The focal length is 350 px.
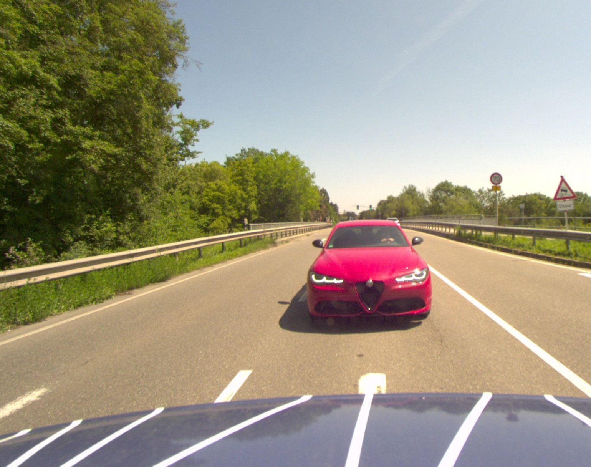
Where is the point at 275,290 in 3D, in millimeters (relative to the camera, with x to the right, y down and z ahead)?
(-367, 1298, 8454)

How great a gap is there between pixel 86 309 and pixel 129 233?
649 centimetres

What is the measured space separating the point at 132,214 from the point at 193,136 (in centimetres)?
1185

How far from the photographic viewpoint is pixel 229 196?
55187 mm

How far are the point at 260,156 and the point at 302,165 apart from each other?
37.2ft

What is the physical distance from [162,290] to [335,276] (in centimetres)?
595

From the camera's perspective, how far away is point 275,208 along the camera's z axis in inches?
2624

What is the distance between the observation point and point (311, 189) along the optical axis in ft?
230

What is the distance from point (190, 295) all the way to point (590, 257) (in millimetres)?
10200

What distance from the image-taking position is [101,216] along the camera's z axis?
13.1 metres

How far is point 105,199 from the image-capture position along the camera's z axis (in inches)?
539

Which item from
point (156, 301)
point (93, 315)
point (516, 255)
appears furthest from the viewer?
point (516, 255)

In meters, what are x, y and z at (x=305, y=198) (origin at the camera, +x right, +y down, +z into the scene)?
(2.44, -6.62, 66.12)

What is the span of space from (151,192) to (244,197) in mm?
44660

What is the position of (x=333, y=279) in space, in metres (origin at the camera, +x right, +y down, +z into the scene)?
(0.56, 0.62, 4.79)

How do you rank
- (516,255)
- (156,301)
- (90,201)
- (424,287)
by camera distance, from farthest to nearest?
1. (90,201)
2. (516,255)
3. (156,301)
4. (424,287)

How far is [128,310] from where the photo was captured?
7.55m

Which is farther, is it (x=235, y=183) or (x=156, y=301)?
(x=235, y=183)

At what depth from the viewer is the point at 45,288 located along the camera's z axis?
716cm

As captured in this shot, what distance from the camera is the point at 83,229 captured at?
12736 millimetres

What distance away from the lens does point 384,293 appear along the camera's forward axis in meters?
4.53

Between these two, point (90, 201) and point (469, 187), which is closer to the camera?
point (90, 201)

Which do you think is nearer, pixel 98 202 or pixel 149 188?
pixel 98 202
